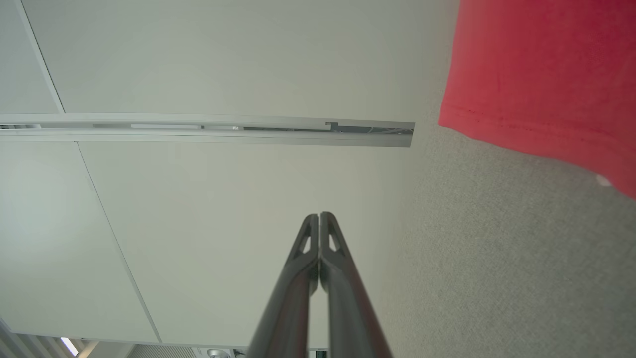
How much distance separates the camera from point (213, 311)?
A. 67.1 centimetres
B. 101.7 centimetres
B

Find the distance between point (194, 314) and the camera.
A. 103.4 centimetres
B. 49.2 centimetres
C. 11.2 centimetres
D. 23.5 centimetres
A

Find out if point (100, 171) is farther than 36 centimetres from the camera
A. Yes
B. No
A

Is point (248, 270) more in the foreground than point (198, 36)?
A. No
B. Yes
A

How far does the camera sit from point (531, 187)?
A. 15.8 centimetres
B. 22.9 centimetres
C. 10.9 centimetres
A

